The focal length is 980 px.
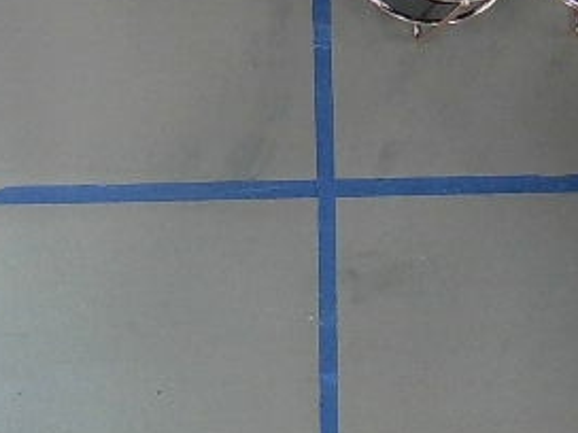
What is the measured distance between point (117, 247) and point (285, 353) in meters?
0.108

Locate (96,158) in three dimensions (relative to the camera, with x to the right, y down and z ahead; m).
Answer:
(-0.104, -0.032, 0.527)

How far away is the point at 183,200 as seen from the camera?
1.738 feet

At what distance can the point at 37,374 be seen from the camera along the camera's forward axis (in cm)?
52.8

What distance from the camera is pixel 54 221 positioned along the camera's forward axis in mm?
527

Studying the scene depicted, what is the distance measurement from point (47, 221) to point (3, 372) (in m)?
0.086

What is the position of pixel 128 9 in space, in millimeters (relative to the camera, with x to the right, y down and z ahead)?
(-86, -111, 527)

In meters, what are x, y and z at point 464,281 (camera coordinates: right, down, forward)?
(0.095, 0.035, 0.538)

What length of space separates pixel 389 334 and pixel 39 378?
19.2cm

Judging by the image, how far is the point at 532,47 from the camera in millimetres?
537

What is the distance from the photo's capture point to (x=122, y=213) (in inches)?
20.80

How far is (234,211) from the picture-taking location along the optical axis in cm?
53.1

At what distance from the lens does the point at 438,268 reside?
1.762ft

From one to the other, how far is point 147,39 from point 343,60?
10.6cm

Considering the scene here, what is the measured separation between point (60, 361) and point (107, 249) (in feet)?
0.218

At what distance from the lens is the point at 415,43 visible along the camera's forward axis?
534 mm

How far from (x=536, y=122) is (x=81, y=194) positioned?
0.817 ft

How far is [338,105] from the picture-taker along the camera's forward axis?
53.3 centimetres
